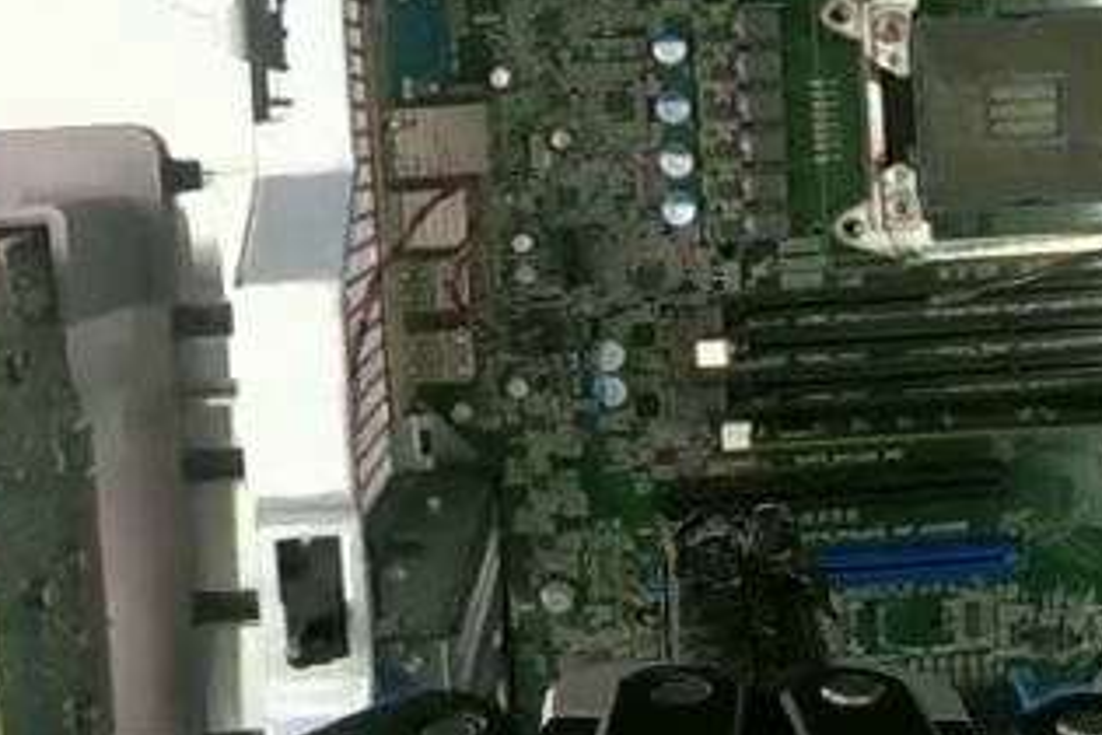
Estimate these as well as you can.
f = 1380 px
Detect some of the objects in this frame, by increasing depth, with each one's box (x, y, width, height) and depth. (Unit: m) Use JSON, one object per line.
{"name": "black memory slot", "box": [658, 458, 350, 60], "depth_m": 0.361}
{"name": "blue plastic part", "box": [815, 536, 207, 56], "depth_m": 0.363}

